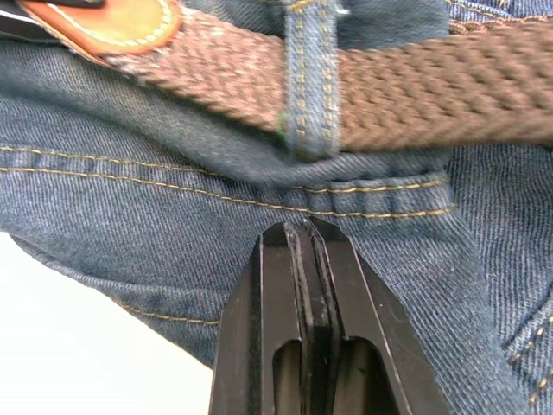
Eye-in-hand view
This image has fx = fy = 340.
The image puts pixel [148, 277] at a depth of 9.7 centimetres.
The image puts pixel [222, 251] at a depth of 10.0 centimetres.
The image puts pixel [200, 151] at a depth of 9.7 centimetres.
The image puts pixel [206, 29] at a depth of 9.8 centimetres.
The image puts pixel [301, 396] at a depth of 6.2 centimetres.
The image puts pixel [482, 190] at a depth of 9.9 centimetres.
